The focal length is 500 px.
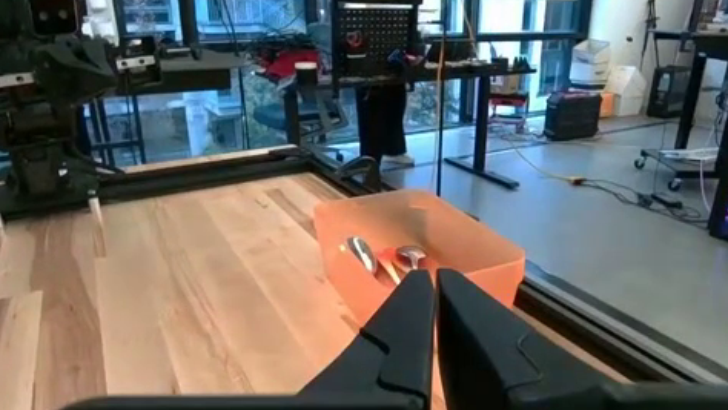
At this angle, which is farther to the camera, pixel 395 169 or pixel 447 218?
pixel 395 169

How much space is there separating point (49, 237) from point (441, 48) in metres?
2.322

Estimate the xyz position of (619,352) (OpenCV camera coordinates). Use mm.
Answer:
(193, 111, 366)

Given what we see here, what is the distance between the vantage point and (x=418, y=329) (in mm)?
74

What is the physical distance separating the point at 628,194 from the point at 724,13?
1273mm

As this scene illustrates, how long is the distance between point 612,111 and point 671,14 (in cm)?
109.1

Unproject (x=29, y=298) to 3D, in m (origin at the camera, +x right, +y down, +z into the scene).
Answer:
(-0.305, 0.086, 0.467)

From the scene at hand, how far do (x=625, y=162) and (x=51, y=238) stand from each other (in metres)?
4.051

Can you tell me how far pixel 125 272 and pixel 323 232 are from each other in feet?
0.692

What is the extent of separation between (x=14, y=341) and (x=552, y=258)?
2319mm

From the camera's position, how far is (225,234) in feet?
1.959

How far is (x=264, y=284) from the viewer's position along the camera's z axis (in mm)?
484

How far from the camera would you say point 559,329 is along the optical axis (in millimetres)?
406

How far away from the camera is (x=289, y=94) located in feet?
8.742

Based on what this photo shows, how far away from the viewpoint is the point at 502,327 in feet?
0.245

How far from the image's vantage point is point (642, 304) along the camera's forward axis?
6.490 feet

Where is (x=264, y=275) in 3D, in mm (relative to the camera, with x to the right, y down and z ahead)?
(-98, 70, 500)

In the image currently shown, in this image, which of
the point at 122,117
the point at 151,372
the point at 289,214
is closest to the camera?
the point at 151,372

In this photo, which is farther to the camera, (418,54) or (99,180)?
(418,54)

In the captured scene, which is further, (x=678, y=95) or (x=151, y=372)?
(x=678, y=95)

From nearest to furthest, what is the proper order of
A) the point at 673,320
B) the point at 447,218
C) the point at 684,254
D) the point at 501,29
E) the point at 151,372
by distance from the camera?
1. the point at 151,372
2. the point at 447,218
3. the point at 673,320
4. the point at 684,254
5. the point at 501,29

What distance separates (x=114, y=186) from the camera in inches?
28.17

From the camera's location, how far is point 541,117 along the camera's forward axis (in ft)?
15.989
